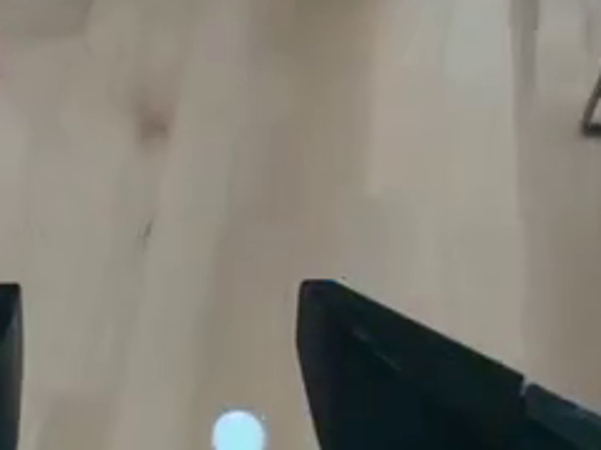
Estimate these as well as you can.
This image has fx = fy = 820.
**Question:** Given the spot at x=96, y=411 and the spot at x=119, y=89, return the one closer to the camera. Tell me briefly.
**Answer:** The closer one is the spot at x=96, y=411.

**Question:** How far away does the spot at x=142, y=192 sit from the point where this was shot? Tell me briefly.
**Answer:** The camera is 58 centimeters from the spot at x=142, y=192.

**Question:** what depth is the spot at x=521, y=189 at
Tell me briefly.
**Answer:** About 56 centimeters from the camera.

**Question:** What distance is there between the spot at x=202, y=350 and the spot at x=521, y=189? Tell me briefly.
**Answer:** Approximately 23 centimeters.

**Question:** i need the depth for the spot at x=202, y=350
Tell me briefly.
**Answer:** Approximately 52 centimeters.

